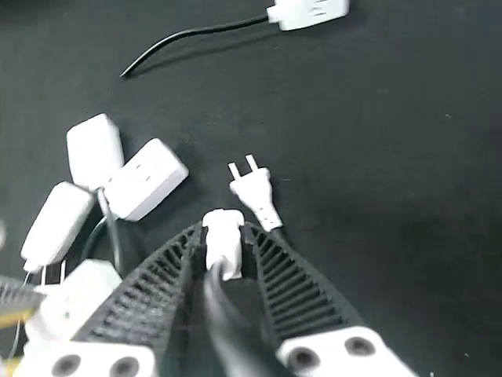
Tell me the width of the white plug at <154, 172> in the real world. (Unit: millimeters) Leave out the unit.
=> 33
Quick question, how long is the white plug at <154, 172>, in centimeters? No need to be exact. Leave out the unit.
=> 5
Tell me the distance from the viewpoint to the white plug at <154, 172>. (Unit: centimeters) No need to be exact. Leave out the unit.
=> 22
